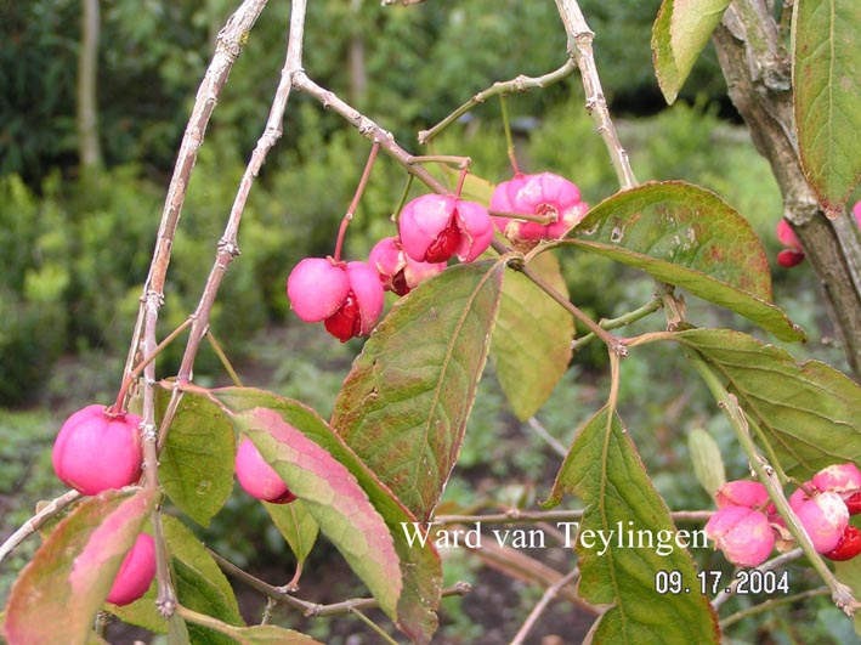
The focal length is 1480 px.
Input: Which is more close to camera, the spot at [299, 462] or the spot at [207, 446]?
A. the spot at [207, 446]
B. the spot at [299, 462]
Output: B
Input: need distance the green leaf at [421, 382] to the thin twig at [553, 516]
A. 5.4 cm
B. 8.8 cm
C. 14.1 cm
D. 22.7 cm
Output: B
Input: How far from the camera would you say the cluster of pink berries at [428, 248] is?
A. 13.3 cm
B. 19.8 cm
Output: B
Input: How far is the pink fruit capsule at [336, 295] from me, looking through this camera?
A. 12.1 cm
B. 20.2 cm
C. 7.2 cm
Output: B
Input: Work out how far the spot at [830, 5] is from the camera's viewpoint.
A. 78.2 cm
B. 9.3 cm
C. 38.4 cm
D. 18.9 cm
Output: D
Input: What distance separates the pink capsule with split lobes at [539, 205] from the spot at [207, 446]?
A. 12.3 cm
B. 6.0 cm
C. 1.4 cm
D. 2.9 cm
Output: B
